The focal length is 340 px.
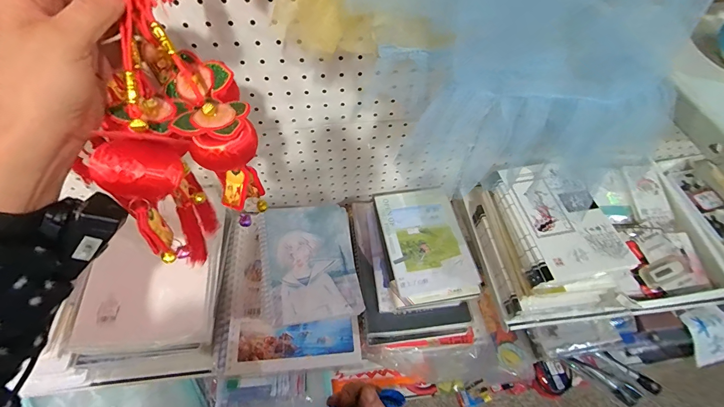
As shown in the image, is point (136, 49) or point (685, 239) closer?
point (136, 49)

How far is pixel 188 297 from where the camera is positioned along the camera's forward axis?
522 millimetres

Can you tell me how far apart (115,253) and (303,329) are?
1.045 feet

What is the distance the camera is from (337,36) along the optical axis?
0.414 m

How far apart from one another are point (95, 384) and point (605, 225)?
844 millimetres

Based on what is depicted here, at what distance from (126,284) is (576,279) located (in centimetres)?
66.3

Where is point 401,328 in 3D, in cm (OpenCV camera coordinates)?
(6.5, 20.7, 57.3)

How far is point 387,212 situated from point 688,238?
501mm

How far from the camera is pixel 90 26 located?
0.680ft

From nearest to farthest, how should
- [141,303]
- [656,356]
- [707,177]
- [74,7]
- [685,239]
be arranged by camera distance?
[74,7], [141,303], [685,239], [707,177], [656,356]

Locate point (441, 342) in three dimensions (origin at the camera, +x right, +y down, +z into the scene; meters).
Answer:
(0.133, 0.233, 0.578)

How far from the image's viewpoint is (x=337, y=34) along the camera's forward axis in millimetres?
412

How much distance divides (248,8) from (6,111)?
25.7 cm

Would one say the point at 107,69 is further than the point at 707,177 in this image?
No

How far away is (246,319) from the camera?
57.1 cm

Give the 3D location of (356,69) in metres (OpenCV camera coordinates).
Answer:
(-0.007, -0.178, 0.458)

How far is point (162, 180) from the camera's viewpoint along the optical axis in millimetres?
237

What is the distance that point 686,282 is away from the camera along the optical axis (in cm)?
53.7

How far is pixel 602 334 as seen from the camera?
760 mm

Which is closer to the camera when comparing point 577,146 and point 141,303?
point 141,303

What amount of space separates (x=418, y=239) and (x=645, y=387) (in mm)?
791

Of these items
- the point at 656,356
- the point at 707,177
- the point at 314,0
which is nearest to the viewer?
the point at 314,0

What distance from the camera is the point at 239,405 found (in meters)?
0.704
